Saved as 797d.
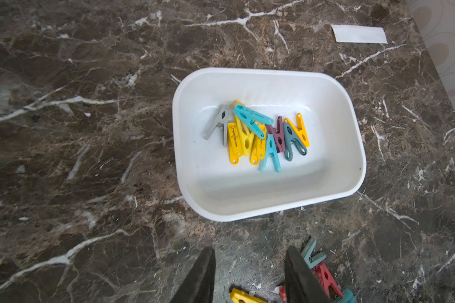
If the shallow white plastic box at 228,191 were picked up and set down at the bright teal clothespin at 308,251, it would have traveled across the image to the right.
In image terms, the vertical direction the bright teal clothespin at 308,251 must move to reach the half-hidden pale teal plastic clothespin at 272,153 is up.
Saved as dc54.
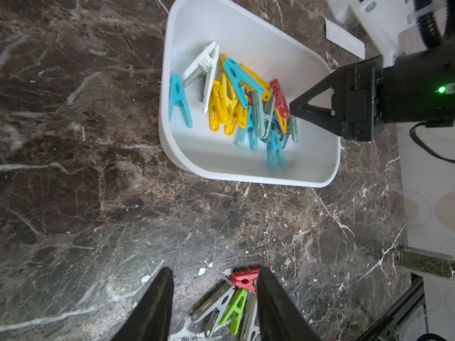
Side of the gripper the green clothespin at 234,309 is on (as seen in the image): right
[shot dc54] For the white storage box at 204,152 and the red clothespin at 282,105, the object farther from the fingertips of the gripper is the red clothespin.
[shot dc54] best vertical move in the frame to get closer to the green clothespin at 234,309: down
